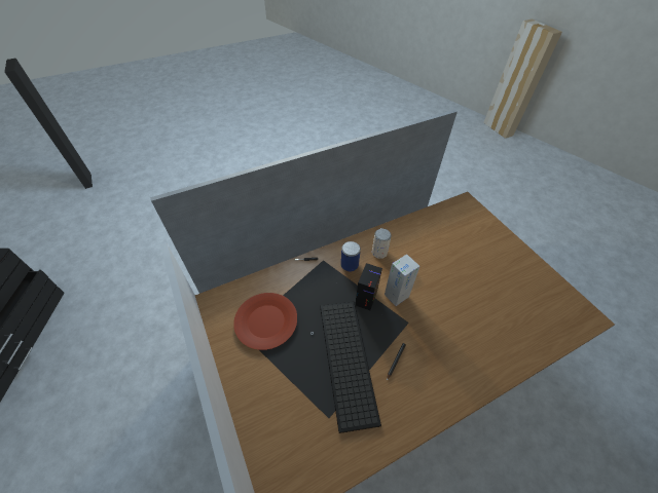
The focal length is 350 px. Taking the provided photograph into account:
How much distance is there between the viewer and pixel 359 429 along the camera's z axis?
1.05 metres

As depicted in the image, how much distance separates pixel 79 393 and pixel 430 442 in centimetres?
180.1

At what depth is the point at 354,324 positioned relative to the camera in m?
1.26

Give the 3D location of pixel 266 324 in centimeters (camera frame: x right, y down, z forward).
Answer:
(-22.6, 28.2, 127.4)

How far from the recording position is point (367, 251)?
150.0 cm

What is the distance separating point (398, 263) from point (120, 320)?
1766 mm

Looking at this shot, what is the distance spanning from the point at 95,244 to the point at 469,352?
249.1 cm

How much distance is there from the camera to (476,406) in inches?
43.56

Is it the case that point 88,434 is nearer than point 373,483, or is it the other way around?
point 373,483

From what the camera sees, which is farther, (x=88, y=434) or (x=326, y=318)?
(x=88, y=434)

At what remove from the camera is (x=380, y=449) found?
1028 millimetres

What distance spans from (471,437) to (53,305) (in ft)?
8.07

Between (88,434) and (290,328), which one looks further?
(88,434)

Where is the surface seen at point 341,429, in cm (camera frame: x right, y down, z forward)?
(3.8, 54.8, 104.7)

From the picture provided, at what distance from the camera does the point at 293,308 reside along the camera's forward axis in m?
1.30

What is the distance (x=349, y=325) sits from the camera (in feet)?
4.13

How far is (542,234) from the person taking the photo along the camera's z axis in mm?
2558
